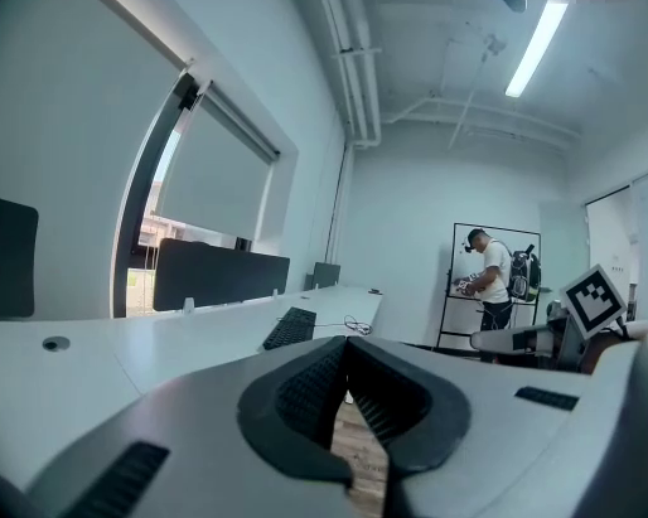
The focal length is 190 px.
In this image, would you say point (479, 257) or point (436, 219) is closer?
point (479, 257)

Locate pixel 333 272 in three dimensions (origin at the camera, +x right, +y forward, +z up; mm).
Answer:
(102, 2079, -153)

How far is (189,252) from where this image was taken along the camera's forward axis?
1.878 feet

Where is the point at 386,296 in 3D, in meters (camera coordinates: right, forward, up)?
(0.777, 2.291, -0.485)

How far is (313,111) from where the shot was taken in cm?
128.5

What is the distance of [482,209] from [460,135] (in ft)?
3.939

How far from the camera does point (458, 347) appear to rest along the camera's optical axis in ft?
6.271

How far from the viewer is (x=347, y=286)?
2.284m

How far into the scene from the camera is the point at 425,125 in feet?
7.221

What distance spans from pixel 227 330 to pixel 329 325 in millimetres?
398

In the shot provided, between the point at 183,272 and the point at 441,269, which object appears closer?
the point at 183,272

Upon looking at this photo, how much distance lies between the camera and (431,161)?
2.173 m

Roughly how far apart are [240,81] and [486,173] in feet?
9.802

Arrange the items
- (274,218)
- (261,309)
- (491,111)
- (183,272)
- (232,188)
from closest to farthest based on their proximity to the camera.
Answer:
(183,272)
(261,309)
(232,188)
(274,218)
(491,111)

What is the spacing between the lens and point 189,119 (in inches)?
24.89

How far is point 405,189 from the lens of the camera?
226.6 cm

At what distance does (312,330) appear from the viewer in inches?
26.18

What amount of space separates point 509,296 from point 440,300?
0.877 m

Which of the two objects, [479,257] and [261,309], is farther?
[479,257]

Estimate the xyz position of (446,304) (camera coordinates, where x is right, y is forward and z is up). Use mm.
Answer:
(1445, 1968, -565)

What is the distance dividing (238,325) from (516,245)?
2.828 meters

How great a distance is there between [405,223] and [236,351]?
230.9 cm

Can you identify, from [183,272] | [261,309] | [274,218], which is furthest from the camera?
[274,218]
